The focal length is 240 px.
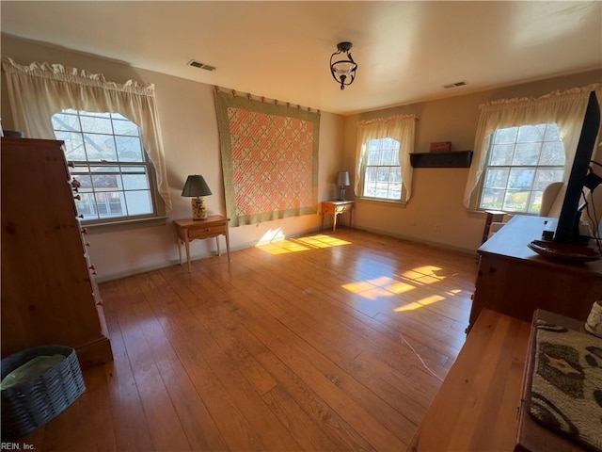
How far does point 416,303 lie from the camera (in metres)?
2.31

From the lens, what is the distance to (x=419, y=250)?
3.82m

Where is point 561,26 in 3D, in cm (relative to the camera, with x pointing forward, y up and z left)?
(183, 153, -201)

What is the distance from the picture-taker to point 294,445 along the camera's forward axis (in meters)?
1.12

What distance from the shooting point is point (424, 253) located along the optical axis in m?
3.69

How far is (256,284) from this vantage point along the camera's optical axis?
106 inches

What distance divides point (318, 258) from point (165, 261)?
6.84 ft

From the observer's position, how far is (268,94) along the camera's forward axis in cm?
353

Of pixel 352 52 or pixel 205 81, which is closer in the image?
pixel 352 52

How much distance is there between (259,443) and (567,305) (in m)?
1.55

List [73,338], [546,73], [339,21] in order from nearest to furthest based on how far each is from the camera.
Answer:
[73,338], [339,21], [546,73]

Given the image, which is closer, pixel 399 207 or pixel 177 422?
pixel 177 422

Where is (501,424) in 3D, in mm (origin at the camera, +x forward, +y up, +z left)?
(719, -599, -607)

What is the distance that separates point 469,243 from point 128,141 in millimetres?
4836

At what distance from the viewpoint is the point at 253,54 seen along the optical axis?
231 centimetres

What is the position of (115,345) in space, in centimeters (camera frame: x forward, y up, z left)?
(177, -89, 139)

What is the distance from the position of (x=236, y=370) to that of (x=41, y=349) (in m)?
1.11

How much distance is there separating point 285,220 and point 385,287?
2.31 meters

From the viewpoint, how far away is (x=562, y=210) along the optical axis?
1232mm

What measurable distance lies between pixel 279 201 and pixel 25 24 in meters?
3.15

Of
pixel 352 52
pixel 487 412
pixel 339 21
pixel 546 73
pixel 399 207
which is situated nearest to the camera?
pixel 487 412

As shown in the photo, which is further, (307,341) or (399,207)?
(399,207)

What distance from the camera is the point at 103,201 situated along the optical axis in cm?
263
